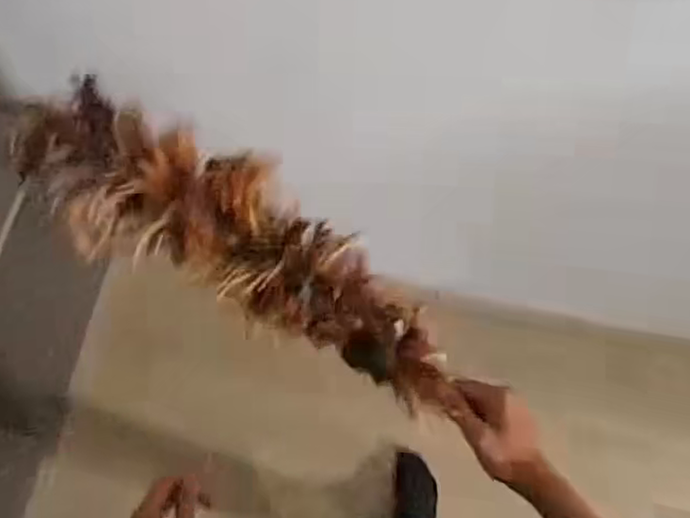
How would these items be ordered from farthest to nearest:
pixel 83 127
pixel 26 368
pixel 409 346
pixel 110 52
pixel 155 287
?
pixel 155 287 → pixel 26 368 → pixel 110 52 → pixel 409 346 → pixel 83 127

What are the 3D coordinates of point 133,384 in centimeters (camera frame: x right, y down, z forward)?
(-49.6, 29.4, 152.7)

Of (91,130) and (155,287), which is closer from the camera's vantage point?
(91,130)

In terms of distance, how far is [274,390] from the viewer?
5.360 feet

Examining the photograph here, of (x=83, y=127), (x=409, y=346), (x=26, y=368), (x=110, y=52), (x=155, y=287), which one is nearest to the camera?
(x=83, y=127)

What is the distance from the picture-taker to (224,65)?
87.5 cm

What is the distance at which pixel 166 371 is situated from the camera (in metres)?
1.561

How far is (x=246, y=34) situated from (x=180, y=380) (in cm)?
95.5

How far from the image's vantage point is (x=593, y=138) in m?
2.742

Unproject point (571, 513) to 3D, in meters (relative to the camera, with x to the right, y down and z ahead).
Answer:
(0.220, 0.248, 0.658)

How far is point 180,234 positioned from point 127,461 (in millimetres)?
1101

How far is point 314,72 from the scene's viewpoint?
886mm

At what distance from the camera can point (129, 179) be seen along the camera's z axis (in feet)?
1.893

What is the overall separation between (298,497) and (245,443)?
7.29 inches

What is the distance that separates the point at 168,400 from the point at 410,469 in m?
0.608

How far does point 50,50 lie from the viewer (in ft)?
2.576

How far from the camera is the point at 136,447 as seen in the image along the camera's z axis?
5.003 feet

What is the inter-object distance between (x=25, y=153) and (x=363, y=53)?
467 mm

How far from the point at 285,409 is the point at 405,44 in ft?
3.370

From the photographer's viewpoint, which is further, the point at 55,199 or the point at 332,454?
the point at 332,454

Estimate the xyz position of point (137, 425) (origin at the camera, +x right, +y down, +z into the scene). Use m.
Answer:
(-0.485, 0.389, 1.527)

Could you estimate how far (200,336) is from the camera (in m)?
1.586

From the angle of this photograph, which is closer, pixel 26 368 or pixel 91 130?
pixel 91 130
